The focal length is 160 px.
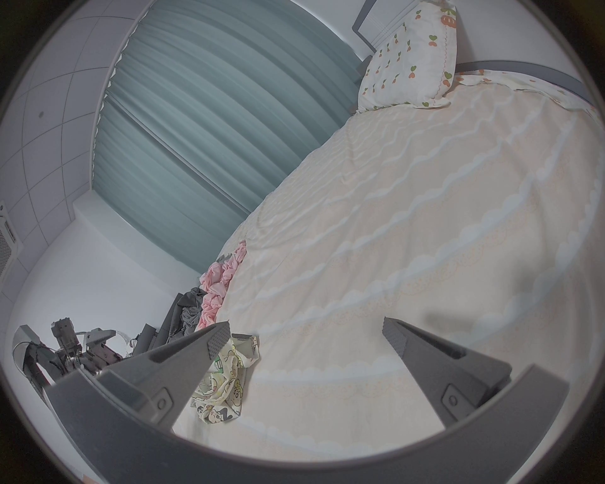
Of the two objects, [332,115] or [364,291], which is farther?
[332,115]

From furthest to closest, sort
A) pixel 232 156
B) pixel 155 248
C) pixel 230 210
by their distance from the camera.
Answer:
pixel 155 248 → pixel 230 210 → pixel 232 156

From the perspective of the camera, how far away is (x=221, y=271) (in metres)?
0.638

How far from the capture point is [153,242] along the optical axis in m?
1.999

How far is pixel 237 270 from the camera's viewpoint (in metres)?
0.617

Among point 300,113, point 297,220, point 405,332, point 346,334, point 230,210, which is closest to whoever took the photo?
point 405,332

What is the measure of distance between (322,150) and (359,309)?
0.873 m

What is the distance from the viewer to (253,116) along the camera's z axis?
1.073 meters

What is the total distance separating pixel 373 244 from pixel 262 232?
0.526 metres

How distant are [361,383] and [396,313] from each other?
0.071 m

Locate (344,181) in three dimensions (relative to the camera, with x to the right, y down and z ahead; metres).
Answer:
(0.099, -0.142, 0.360)

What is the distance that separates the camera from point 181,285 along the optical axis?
2152 mm

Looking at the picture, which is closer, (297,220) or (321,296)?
(321,296)

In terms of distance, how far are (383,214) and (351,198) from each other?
0.328 ft

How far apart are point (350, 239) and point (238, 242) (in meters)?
0.868

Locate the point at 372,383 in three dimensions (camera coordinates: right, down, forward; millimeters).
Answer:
(60, 120, 105)

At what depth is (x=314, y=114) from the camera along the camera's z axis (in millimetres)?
1060

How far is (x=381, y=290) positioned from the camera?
15.5 cm

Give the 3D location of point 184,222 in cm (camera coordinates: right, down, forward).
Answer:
(-144.3, -24.9, 173.4)

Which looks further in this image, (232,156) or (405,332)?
(232,156)

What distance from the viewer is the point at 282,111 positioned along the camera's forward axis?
3.450 ft

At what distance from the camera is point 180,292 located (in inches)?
82.47

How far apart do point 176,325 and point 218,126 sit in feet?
4.863
